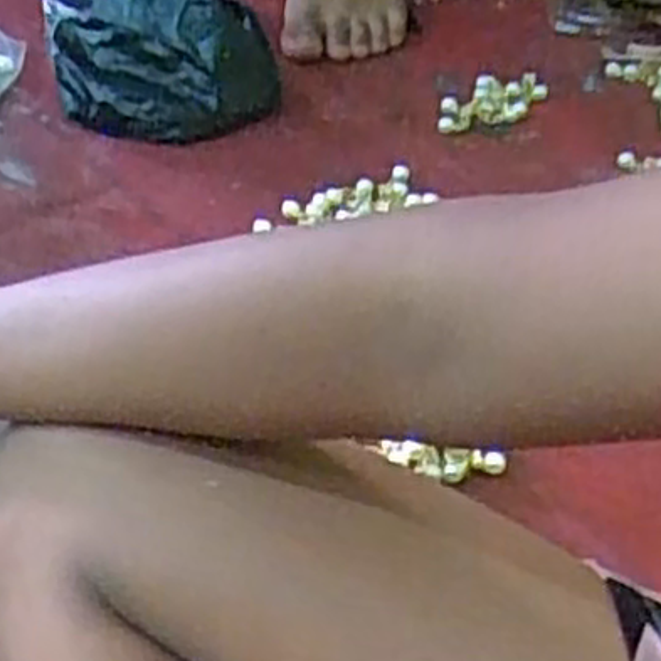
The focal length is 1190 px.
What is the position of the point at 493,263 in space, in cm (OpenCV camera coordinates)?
(4.3, -1.8, 33.4)

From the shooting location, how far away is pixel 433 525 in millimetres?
451

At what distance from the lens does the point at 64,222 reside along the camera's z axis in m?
0.807

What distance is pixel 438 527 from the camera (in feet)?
1.482

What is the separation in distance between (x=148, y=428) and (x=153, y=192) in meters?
0.435

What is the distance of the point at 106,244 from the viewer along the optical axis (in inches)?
31.51

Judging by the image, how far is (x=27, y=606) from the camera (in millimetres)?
426

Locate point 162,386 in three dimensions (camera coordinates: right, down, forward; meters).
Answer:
(-0.058, 0.019, 0.404)

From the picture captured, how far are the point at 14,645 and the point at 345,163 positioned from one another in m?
0.582

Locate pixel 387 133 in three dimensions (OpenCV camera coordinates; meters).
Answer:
(0.041, -0.152, 0.951)

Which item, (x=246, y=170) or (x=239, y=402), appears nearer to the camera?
(x=239, y=402)

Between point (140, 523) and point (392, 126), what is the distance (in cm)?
59.4

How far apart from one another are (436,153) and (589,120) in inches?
6.19

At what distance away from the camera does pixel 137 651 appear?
41.4 cm

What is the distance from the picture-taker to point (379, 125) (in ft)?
3.130

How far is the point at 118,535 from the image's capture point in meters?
0.421

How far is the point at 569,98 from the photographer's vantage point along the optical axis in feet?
3.497

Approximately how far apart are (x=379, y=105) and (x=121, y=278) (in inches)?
24.29

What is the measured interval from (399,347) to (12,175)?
54.1 cm
